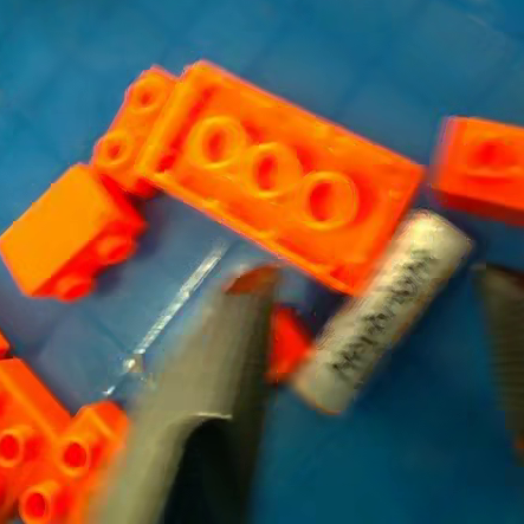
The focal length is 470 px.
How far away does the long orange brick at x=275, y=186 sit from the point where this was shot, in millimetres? Depth: 113 millimetres.
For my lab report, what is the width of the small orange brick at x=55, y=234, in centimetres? I'd put it at 2.6 centimetres.
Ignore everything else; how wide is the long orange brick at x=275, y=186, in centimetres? Around 3.3 centimetres across.
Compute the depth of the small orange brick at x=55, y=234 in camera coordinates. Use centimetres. I'd estimate 12.6 centimetres.
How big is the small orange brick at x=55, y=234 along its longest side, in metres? I'd guess 0.039 metres.
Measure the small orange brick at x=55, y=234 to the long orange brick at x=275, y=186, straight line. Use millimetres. About 63 millimetres.
